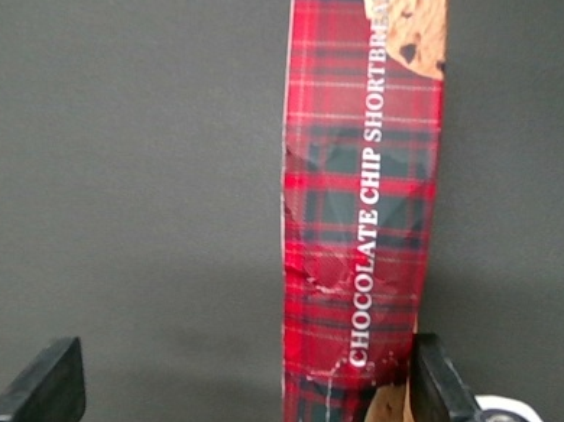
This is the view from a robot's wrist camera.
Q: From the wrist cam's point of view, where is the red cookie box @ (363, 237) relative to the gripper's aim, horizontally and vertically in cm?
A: right 3.0 centimetres, then up 4.0 centimetres
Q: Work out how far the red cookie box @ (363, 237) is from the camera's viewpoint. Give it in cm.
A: 12.7 centimetres
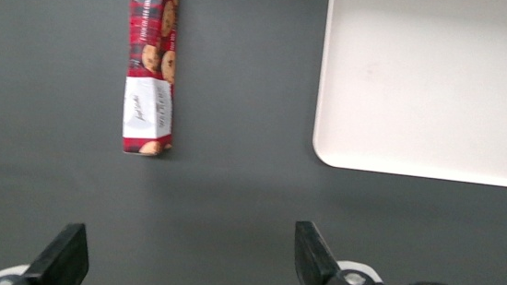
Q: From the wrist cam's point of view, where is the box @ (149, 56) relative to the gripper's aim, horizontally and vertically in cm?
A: left 5.9 centimetres, then up 7.0 centimetres
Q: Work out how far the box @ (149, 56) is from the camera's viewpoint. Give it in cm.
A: 40.2 centimetres
